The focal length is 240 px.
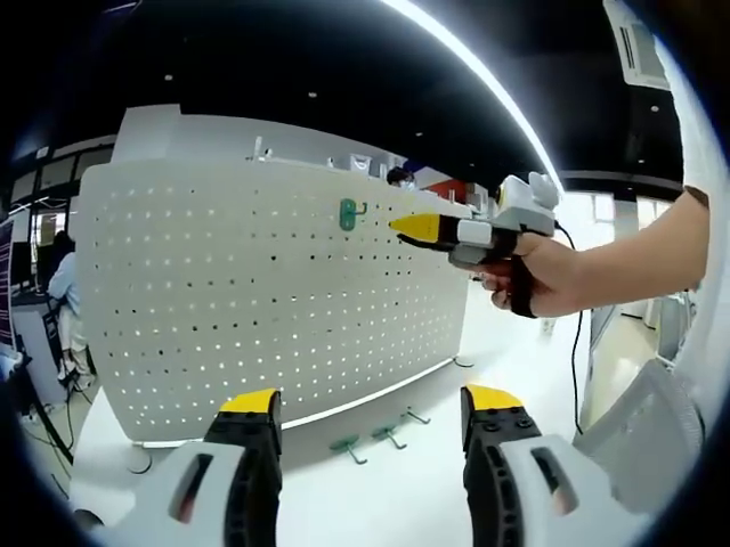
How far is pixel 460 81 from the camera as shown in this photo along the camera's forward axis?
69.50 inches

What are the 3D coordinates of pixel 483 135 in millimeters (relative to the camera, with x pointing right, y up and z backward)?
(1672, 2115, -2789)

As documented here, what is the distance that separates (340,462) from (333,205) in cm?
34.5

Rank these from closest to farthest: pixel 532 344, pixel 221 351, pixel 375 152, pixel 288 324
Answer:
pixel 221 351, pixel 288 324, pixel 532 344, pixel 375 152

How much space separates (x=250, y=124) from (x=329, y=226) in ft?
9.418

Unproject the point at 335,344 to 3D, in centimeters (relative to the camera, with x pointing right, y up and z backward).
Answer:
(-4.9, -9.6, -34.3)

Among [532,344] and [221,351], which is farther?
[532,344]

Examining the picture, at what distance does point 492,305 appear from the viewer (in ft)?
3.759

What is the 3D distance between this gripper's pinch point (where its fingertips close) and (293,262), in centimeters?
20.0

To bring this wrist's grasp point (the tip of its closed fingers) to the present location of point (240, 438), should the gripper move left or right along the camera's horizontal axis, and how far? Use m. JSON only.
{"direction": "left", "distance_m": 0.041}

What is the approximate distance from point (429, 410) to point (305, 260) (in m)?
0.323

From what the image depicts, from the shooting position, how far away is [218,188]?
21.6 cm

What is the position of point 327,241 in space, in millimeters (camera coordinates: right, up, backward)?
(-54, 50, -312)

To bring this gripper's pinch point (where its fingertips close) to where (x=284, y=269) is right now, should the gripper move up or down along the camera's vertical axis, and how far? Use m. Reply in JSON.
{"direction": "up", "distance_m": 0.062}

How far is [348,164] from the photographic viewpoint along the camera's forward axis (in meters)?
2.578

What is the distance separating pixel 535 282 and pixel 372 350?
0.891 feet

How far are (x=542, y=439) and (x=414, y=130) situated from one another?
139.35 inches

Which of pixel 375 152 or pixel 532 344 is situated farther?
pixel 375 152

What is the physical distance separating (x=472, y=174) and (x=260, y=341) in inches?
196.61

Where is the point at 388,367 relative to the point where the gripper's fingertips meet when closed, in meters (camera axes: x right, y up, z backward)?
(0.038, -0.112, -0.297)

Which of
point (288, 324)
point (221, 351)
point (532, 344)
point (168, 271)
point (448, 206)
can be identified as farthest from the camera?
point (532, 344)

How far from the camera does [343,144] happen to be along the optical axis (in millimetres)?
2944

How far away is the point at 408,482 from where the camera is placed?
216 mm

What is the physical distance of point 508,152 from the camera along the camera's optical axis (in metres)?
3.163

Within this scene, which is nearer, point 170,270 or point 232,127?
point 170,270

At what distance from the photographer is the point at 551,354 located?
53.6 centimetres

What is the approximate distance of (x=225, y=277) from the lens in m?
0.237
